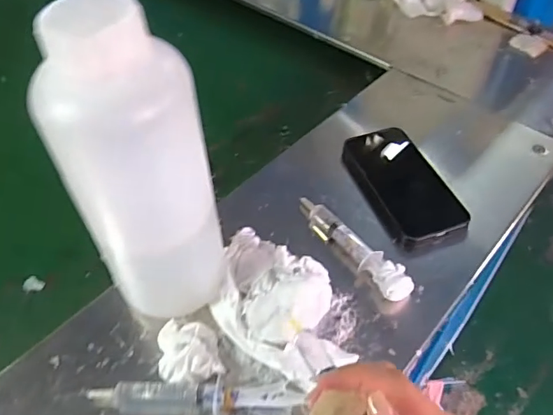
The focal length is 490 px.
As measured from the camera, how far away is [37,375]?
0.392 meters

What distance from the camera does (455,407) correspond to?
1.085 metres

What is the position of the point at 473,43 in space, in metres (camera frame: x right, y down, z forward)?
(0.278, -0.231, 0.689)

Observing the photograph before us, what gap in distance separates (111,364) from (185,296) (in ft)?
0.254

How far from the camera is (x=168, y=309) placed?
41.0 centimetres

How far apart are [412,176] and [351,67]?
0.873ft

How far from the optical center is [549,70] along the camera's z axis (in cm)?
64.6

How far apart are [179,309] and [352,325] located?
14.3 cm

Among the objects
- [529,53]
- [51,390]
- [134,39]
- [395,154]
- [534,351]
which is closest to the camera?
[134,39]

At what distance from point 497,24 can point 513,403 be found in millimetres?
829

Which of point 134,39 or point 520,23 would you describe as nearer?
point 134,39

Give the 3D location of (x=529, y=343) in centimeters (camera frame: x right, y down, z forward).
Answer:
(64.2, 34.7, 125.8)

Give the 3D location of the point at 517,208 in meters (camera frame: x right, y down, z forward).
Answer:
(0.235, 0.001, 0.480)

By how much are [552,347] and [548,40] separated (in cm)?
85.5

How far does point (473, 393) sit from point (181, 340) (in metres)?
0.936

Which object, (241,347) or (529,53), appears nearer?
(241,347)

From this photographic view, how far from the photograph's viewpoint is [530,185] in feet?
1.639

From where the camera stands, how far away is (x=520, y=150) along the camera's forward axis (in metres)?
0.526

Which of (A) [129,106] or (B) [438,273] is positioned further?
(B) [438,273]

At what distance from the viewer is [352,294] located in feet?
1.405

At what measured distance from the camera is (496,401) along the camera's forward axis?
1.099 meters

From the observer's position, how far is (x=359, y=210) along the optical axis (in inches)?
19.31

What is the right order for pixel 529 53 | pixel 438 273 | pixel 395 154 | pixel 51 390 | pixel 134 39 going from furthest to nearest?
pixel 529 53, pixel 395 154, pixel 438 273, pixel 51 390, pixel 134 39
